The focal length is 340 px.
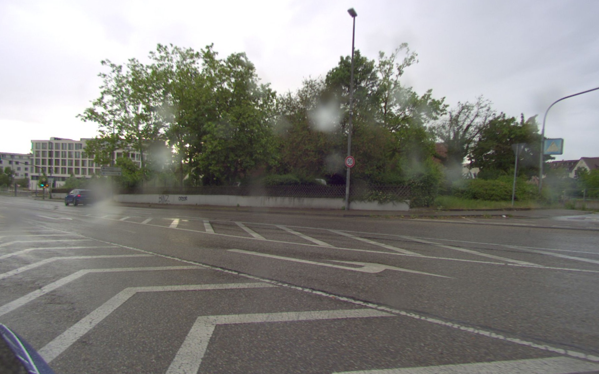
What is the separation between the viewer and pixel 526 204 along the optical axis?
17254 mm

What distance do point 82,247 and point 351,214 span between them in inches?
421

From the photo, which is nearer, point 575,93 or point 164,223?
point 164,223

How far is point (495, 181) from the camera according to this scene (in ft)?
60.1

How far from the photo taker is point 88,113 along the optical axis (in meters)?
34.1

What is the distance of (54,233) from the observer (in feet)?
37.6

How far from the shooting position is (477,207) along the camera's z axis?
654 inches

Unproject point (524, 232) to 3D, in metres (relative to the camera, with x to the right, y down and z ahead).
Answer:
(6.59, 1.30, 10.06)

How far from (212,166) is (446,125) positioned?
57.9 ft

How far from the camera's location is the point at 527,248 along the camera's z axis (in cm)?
761

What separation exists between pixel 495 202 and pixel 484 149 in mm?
8808

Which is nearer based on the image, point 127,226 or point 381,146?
point 127,226

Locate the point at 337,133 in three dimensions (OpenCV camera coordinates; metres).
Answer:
(2.23, -3.06, 19.97)

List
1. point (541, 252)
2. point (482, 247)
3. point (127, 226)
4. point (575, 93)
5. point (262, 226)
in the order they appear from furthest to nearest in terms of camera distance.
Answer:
1. point (575, 93)
2. point (127, 226)
3. point (262, 226)
4. point (482, 247)
5. point (541, 252)

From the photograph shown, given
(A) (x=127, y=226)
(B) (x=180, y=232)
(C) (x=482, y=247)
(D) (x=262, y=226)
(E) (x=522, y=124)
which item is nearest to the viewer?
(C) (x=482, y=247)

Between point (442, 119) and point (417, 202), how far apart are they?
341 inches

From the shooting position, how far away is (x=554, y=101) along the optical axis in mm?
17740

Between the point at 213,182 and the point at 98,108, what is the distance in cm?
1626

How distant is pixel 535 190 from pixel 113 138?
3476 centimetres

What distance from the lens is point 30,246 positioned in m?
8.90

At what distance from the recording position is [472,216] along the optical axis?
1429 cm

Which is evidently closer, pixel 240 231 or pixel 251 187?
pixel 240 231

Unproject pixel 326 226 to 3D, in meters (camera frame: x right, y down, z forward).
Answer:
(0.98, 1.43, 12.57)
